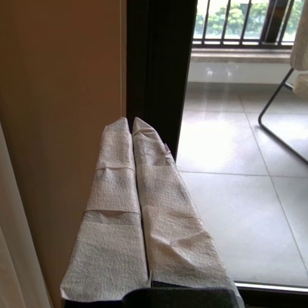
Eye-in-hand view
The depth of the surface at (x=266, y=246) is 4.8 ft.
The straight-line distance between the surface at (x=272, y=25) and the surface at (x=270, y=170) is 3.3 ft.
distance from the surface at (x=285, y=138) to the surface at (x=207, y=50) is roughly 2.4 ft
